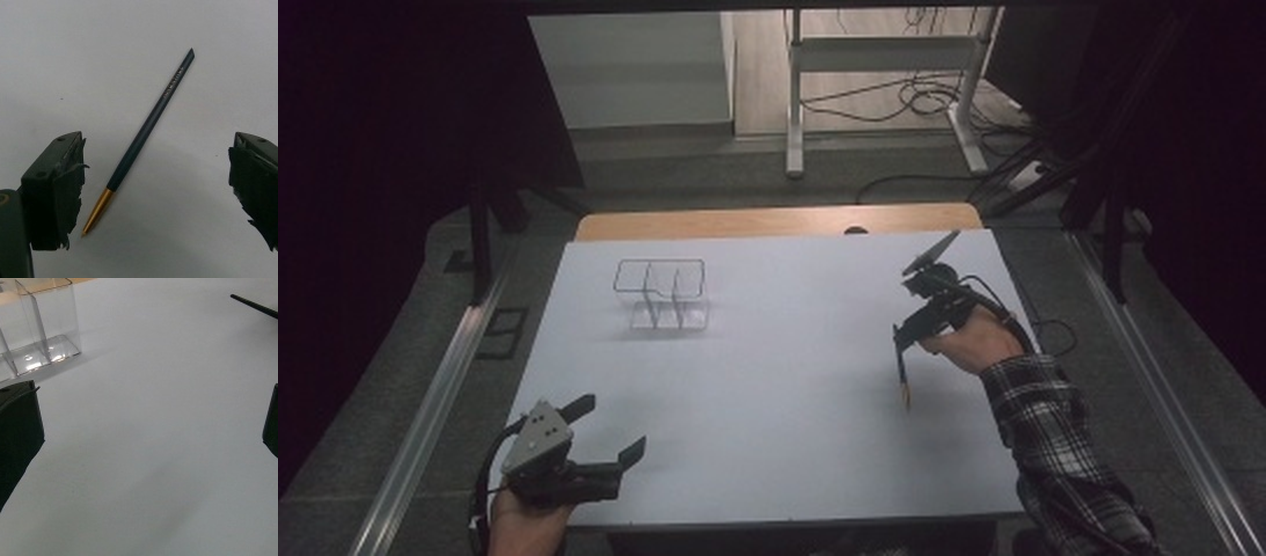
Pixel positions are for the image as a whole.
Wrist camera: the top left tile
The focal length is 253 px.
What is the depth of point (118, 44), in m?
0.17
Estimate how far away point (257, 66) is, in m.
0.17
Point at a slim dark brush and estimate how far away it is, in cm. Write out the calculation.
Position in the image: (144, 133)
Endpoints: (82, 234), (193, 52)
Size in pixels = √((193 − 82)² + (234 − 52)²) = 213 px
Physical size ≈ 14.4 cm
Distance = focal length × physical size ÷ size in pixels = 253 × 14.4 ÷ 213 = 17.1 cm
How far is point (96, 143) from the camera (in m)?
0.17
